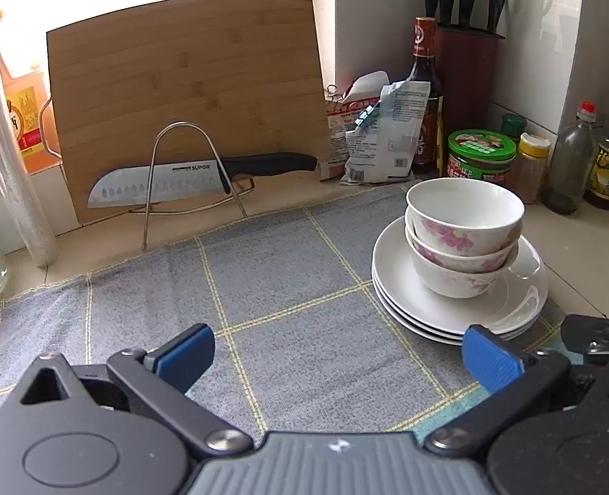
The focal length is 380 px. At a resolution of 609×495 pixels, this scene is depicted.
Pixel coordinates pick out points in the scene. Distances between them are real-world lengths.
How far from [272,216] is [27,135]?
1.230 feet

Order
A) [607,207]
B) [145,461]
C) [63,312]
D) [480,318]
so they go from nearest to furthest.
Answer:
[145,461]
[480,318]
[63,312]
[607,207]

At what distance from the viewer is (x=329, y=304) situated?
1.254ft

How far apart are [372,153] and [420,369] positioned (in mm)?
323

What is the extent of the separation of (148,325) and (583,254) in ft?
1.758

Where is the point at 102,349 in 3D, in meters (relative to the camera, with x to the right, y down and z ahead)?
(-0.210, 0.105, 0.345)

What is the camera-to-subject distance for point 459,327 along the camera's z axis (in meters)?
0.315

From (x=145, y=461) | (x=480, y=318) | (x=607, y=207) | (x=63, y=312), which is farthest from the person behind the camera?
(x=607, y=207)

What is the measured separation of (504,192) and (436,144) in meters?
0.247

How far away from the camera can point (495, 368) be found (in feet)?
0.347

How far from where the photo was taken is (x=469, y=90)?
527mm

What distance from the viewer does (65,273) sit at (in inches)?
17.27

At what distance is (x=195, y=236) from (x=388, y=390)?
30.4 centimetres

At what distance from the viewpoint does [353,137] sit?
0.522m

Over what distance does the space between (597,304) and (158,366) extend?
1.483 ft

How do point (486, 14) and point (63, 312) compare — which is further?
point (486, 14)

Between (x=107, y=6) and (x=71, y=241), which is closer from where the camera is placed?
(x=107, y=6)

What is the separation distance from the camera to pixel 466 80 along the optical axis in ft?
1.689

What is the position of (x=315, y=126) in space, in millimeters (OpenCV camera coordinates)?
(13, -162, 497)

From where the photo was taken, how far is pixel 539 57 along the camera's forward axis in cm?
44.4

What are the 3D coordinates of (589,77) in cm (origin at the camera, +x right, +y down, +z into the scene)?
(41.5, -25.2, 40.7)

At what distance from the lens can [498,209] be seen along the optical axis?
0.330 metres
